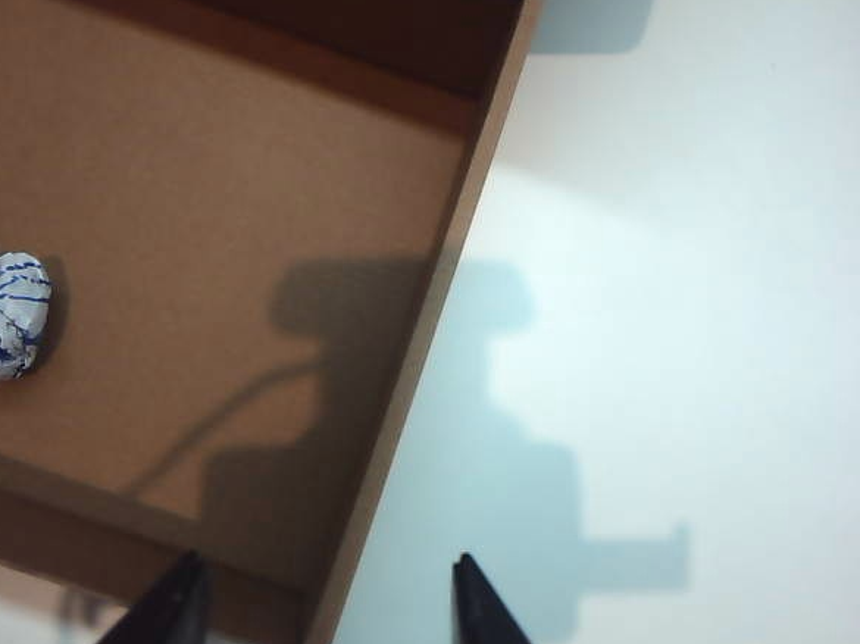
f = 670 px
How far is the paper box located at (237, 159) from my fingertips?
About 17.5 centimeters straight-line.
